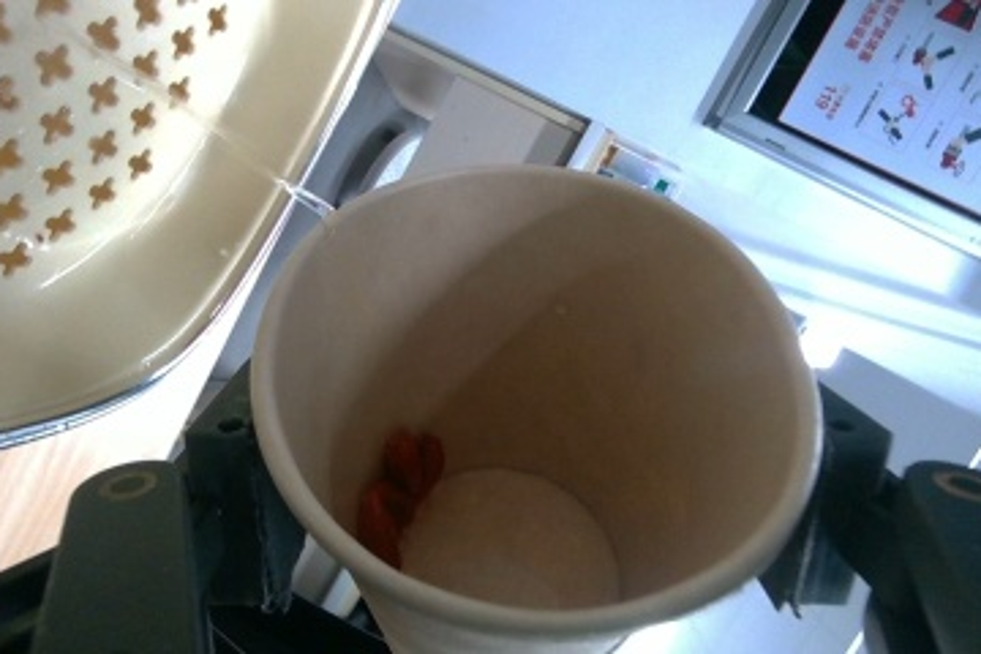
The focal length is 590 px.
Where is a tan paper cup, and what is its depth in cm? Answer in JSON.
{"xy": [510, 309], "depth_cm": 12.2}
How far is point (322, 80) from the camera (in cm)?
14.6
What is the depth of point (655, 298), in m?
0.097
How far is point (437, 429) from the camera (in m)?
0.148
